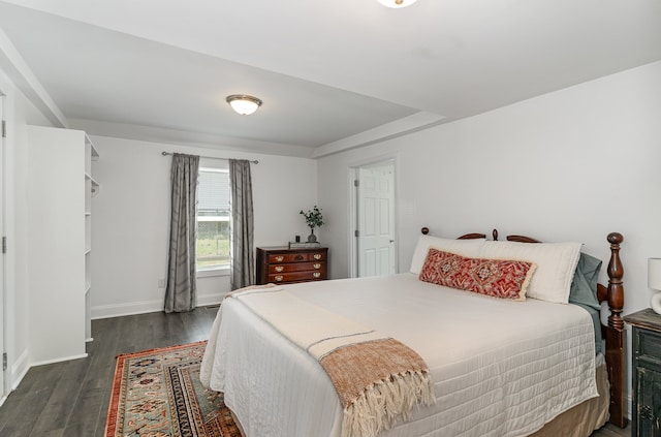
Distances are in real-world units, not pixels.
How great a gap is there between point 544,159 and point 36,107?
4.41 m

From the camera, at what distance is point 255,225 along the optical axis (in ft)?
17.5

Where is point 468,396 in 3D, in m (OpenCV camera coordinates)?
(0.57, 0.74, 1.44)

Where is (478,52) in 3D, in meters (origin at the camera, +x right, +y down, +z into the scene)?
(0.89, -1.00, 2.08)

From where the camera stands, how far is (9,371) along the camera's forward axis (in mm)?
2465

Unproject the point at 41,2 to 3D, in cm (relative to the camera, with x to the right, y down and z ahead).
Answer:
(-127, -95, 153)

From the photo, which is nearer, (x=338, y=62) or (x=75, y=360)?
(x=338, y=62)

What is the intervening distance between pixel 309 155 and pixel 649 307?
4.47 metres

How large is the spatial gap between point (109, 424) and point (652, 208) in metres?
3.62

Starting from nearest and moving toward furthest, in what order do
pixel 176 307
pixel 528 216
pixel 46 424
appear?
pixel 46 424, pixel 528 216, pixel 176 307

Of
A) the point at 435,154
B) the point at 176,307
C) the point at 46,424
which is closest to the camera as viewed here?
the point at 46,424

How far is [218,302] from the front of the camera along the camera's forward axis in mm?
4996

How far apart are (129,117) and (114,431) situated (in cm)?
311

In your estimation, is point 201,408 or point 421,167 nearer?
point 201,408

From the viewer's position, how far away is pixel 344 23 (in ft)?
5.76

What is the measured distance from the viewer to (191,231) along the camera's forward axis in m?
4.75

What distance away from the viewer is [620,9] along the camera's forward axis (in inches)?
65.1

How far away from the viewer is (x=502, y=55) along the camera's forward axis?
2117 millimetres

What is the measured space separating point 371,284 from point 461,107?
1742 mm

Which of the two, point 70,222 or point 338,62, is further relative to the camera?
point 70,222

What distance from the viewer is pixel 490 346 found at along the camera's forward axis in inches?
62.1

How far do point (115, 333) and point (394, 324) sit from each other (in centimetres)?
338

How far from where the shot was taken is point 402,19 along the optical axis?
5.66 ft
